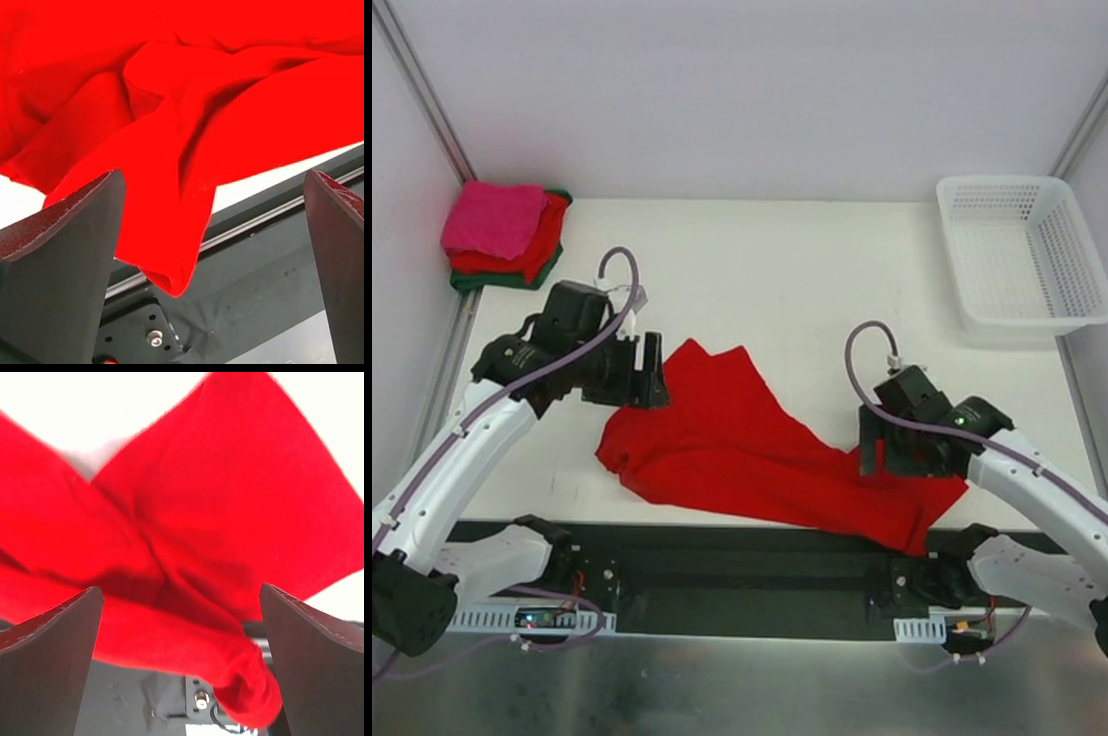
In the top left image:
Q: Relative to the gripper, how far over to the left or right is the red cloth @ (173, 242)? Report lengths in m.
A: left: 0.021
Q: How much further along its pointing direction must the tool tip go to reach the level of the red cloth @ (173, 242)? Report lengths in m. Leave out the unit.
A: 0.010
